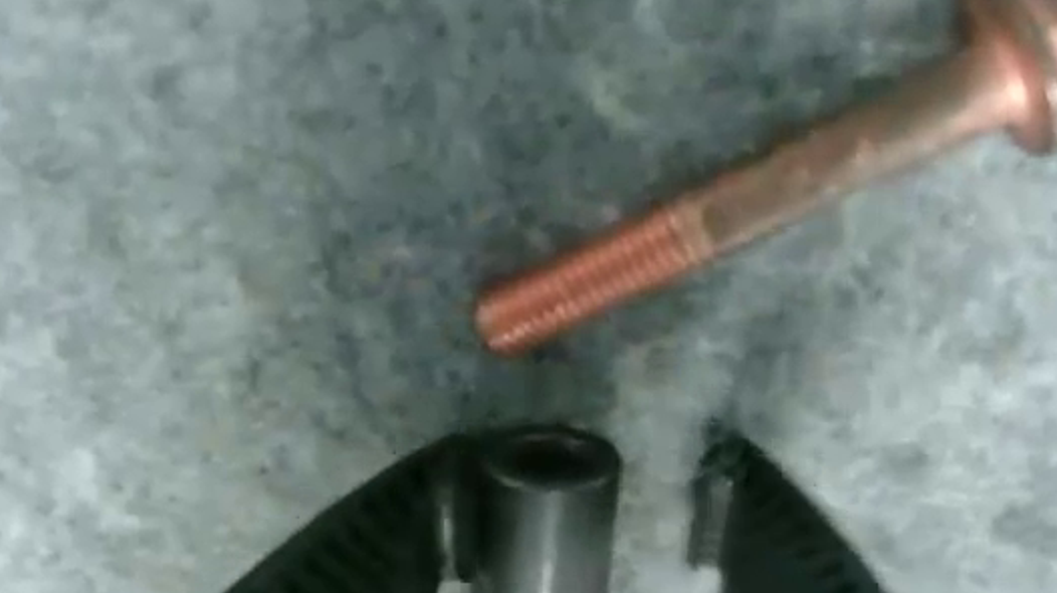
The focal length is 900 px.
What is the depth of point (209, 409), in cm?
11.6
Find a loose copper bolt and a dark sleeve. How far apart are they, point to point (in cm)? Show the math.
Loose copper bolt: at (784, 175), depth ≈ 10.3 cm
Dark sleeve: at (535, 575), depth ≈ 10.5 cm
Difference in the image plane ≈ 5.4 cm
Depth difference = 10.5 − 10.3 = 0.2 cm
Total distance = √(difference in the image plane² + depth difference²) = √(5.4² + 0.2²) = 5.4 cm
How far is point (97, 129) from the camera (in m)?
0.10
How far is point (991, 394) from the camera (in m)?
0.12
